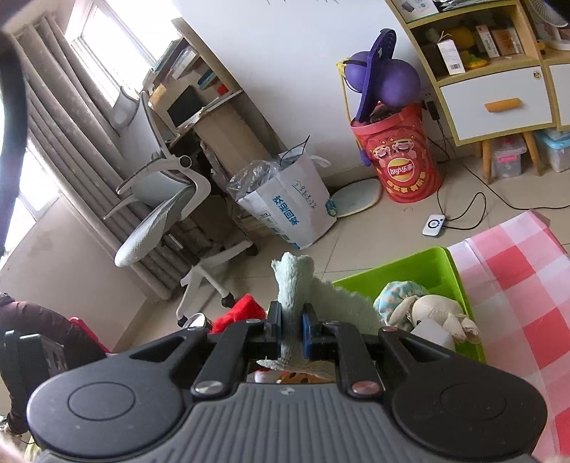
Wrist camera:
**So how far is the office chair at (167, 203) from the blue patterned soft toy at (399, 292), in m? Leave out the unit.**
1.006

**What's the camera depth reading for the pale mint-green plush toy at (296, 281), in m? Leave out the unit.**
0.128

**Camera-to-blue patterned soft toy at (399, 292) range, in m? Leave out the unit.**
0.268

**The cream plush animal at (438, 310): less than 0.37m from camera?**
yes

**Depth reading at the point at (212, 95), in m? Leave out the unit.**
1.280

